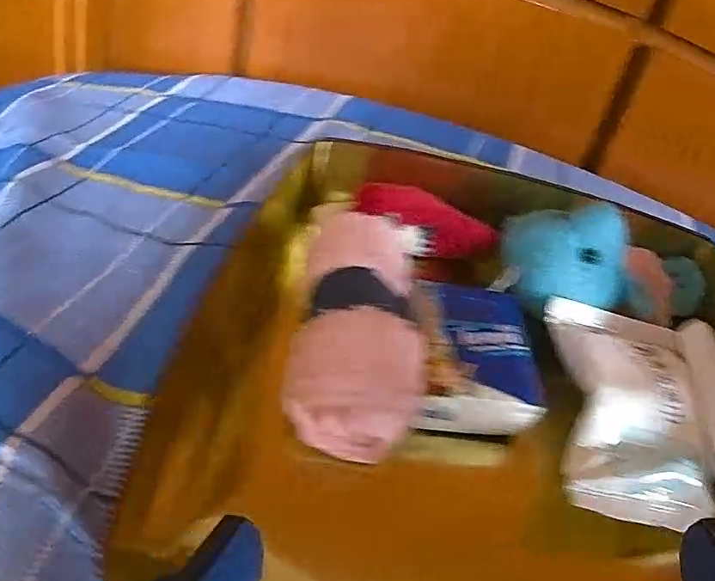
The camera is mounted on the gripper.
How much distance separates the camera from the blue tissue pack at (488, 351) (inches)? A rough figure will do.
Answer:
9 inches
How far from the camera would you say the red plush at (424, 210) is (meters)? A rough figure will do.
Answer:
0.30 meters
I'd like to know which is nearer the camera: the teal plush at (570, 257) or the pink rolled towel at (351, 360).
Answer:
the pink rolled towel
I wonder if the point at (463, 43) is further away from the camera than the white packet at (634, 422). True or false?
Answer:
true
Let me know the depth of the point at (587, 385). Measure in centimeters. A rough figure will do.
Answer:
21 centimeters
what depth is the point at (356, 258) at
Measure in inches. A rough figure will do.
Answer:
10 inches
